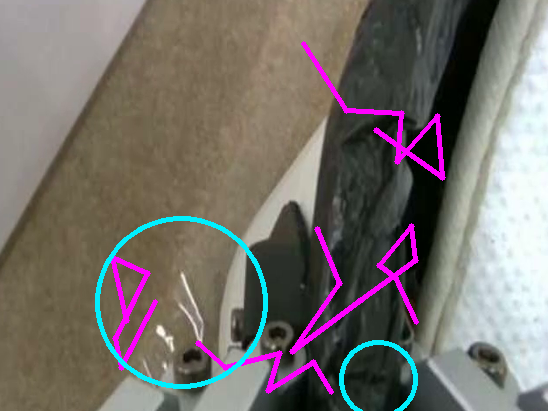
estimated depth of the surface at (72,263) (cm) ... 38.9
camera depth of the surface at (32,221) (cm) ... 40.1
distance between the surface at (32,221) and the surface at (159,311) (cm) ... 14.2
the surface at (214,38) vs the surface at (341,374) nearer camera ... surface at (341,374)
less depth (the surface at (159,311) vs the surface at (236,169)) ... surface at (159,311)
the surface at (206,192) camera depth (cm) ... 42.9
